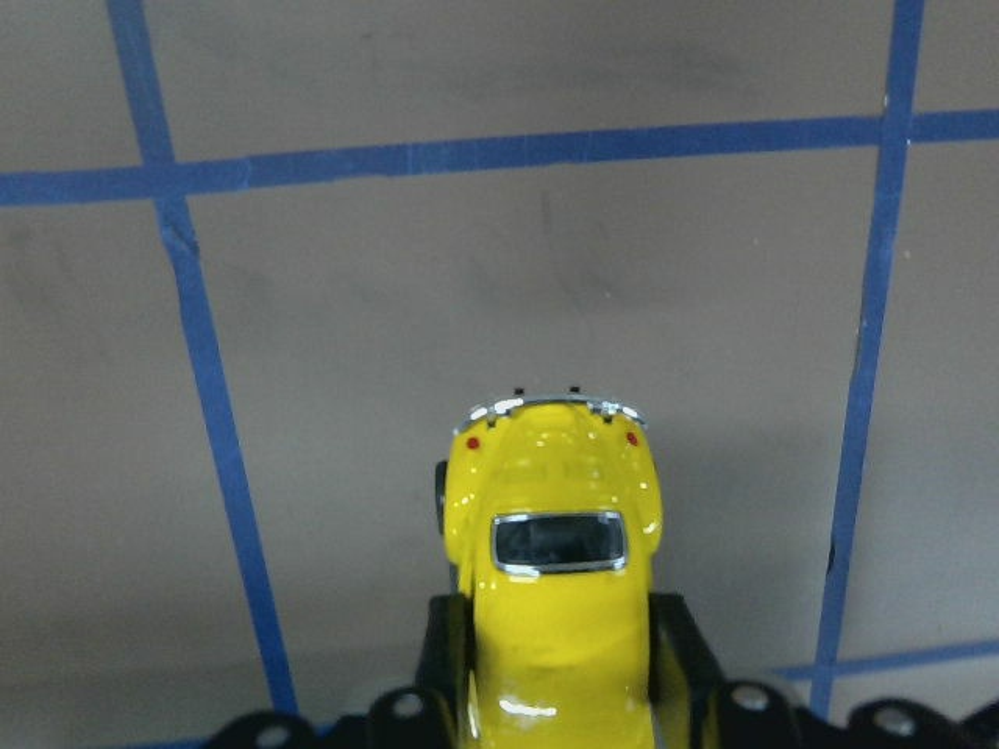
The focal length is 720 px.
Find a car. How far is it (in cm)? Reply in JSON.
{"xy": [550, 506], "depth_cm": 14.1}
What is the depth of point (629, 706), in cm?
14.0
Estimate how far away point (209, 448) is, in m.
0.262
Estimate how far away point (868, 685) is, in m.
0.335
